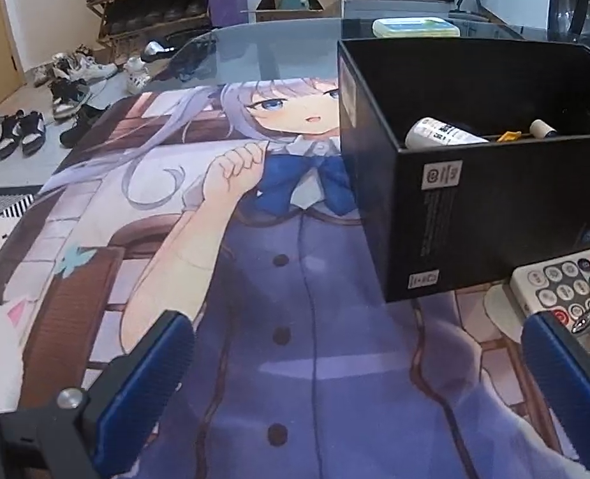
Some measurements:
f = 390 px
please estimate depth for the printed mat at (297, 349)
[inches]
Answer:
6 inches
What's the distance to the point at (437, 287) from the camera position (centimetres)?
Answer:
16 centimetres
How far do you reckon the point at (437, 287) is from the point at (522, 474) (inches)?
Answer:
3 inches
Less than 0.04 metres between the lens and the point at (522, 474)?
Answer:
no
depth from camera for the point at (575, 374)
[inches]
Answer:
3 inches
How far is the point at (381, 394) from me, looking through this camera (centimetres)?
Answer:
13 centimetres
